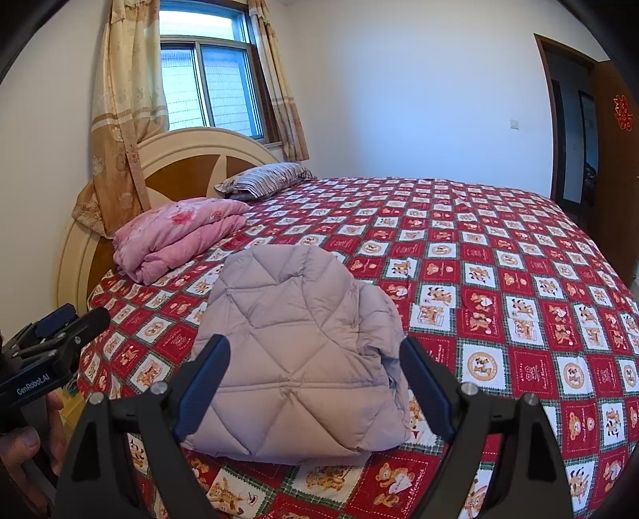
Compute the depth of the folded pink quilt at pixel column 176, row 236 in camera coordinates. Report lengths in cm.
Answer: Roughly 73.8 centimeters.
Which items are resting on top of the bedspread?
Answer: A striped pillow, a folded pink quilt and a quilted greyish bundle are resting on it.
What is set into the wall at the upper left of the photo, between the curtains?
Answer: It is a window.
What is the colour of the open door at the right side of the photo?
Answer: The door is brown.
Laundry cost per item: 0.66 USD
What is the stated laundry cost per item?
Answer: The stated laundry cost is 0.66 USD per item.
The red patterned bedspread at pixel column 499, row 280 nearer to the lens than the striped pillow at pixel column 268, row 180? Answer yes or no.
Answer: Yes
